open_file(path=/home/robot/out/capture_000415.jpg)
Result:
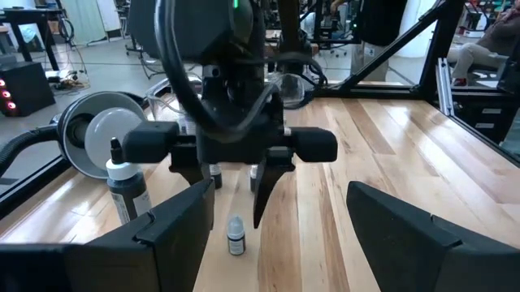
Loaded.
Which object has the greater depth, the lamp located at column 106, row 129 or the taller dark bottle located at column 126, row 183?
lamp
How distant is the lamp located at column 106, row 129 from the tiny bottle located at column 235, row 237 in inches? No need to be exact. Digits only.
10
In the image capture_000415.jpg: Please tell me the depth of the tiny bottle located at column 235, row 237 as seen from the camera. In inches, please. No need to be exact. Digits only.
10
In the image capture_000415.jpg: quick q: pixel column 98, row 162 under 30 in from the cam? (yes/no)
Yes
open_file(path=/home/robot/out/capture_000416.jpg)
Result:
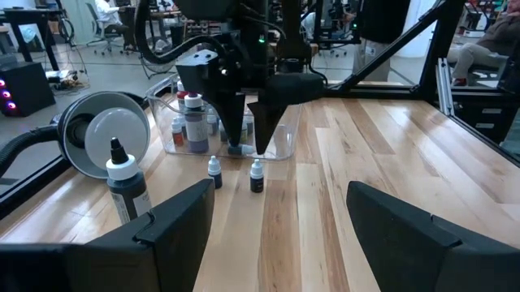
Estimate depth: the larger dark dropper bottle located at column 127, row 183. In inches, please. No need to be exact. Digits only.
10
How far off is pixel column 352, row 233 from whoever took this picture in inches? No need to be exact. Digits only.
12
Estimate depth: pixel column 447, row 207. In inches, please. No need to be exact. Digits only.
13
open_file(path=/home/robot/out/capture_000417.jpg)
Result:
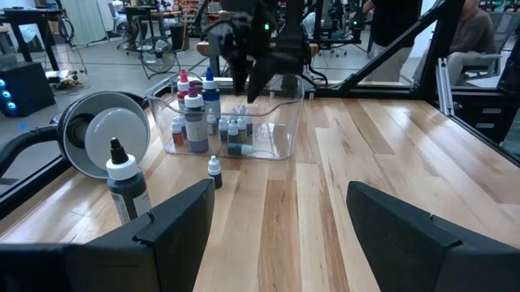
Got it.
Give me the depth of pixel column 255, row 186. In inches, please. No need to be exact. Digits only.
15
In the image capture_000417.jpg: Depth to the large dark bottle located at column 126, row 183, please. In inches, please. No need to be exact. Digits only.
10
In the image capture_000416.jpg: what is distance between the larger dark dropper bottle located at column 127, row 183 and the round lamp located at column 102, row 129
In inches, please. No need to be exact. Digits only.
6
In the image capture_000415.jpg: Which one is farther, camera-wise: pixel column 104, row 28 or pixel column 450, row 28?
pixel column 104, row 28
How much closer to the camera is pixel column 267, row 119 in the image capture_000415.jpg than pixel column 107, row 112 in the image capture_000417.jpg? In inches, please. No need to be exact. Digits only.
8
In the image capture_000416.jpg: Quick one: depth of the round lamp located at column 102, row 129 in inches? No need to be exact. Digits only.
14
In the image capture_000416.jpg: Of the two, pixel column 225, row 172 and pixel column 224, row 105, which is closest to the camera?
pixel column 224, row 105
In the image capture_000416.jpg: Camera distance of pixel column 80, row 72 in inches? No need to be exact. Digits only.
168
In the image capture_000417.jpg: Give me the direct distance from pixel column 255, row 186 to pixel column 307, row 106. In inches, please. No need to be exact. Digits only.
14
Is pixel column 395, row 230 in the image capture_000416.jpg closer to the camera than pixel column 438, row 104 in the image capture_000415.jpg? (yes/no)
Yes
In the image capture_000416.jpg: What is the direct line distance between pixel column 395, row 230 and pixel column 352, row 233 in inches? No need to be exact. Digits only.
10
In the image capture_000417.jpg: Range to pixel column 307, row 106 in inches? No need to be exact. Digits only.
26
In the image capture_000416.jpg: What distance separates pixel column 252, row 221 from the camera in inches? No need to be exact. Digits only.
13
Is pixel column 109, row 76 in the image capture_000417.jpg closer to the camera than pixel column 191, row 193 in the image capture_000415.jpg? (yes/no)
No
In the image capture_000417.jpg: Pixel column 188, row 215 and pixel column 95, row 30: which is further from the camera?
pixel column 95, row 30
